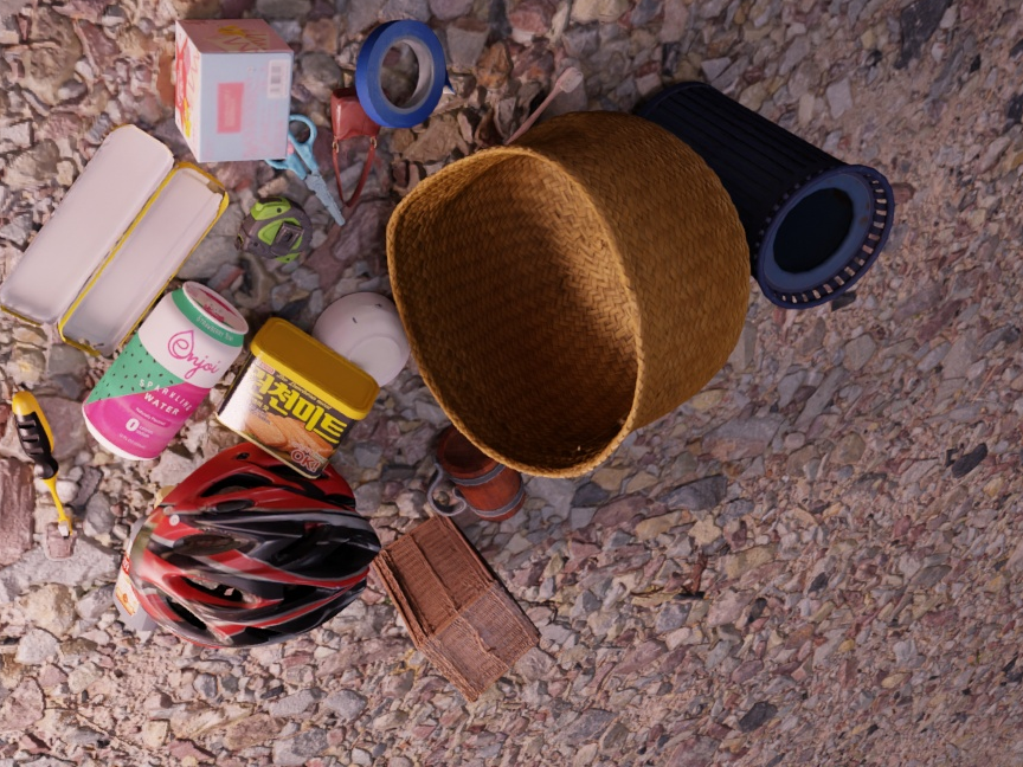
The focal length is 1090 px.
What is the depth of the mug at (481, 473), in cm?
126.2
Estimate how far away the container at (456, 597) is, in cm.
126.6
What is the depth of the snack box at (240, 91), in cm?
90.0
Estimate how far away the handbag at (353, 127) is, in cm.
101.1
